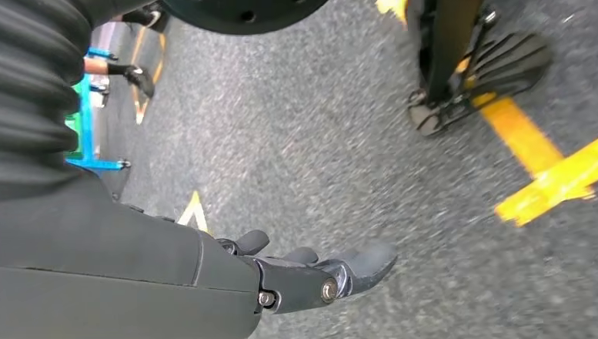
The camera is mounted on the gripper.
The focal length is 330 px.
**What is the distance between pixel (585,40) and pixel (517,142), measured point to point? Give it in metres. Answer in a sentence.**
It comes to 0.075 m.

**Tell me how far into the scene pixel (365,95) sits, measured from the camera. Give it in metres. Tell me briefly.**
Around 0.356 m.

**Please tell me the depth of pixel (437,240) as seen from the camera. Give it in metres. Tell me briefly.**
Around 0.281 m.

